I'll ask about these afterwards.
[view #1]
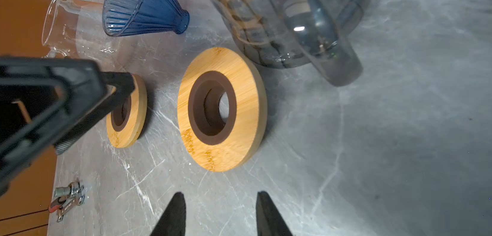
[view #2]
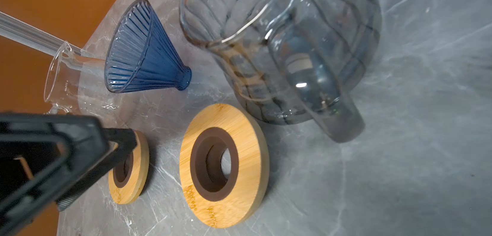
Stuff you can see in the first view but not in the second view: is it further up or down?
down
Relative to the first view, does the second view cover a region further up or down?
up
